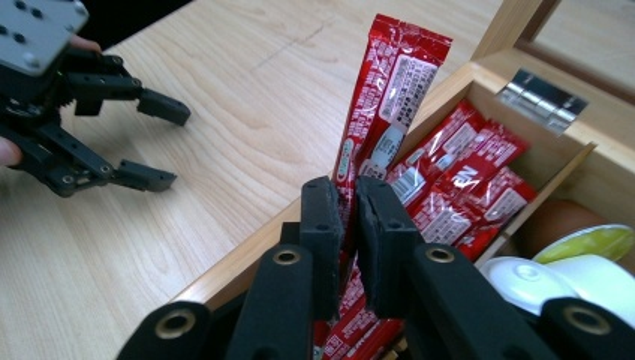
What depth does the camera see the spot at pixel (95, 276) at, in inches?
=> 9.2 inches
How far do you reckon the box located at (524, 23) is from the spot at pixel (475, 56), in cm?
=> 2.9 centimeters
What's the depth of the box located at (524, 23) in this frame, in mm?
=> 172 millimeters
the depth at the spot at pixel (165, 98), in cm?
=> 27.1 centimeters
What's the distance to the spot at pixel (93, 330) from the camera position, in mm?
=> 215 millimeters
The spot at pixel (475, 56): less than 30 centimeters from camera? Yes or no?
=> yes
